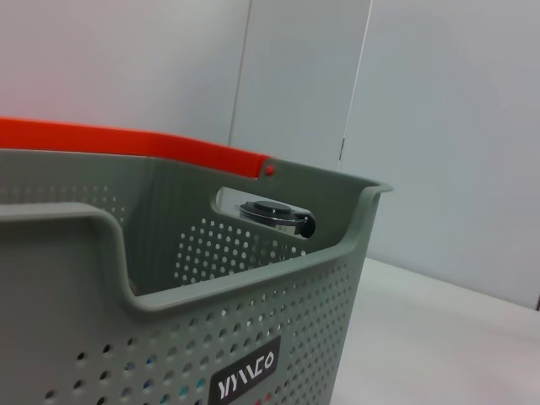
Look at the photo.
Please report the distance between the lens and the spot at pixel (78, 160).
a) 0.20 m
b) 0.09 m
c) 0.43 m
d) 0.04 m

c

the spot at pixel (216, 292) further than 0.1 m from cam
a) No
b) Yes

b

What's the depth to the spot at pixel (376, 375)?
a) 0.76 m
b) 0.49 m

b

